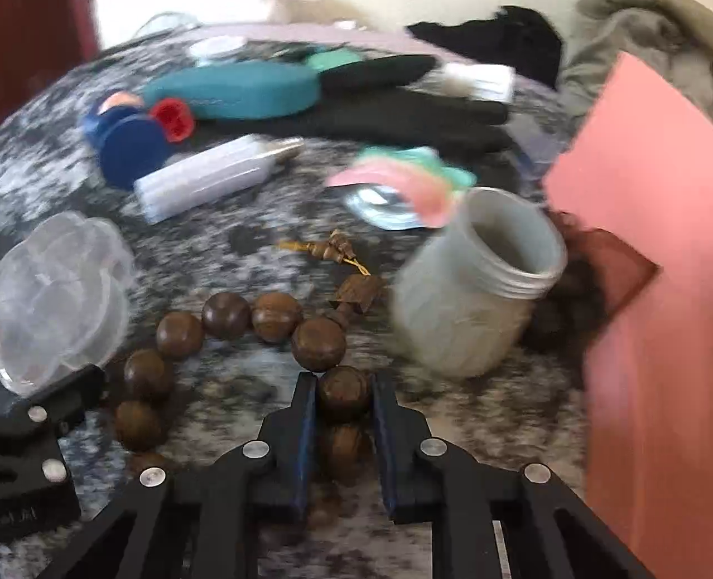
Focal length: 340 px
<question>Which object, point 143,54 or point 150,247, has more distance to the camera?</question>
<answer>point 143,54</answer>
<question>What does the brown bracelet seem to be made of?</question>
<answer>It seems to be made of wooden beads.</answer>
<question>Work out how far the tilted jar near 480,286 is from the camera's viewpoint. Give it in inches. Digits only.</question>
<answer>4.2</answer>
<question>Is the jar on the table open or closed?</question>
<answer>The jar is open, with no lid on it.</answer>
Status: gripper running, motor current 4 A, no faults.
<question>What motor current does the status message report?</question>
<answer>The status message reports a motor current of 4 A.</answer>
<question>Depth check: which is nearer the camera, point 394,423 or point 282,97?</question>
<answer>point 394,423</answer>
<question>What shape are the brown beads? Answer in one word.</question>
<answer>Round</answer>
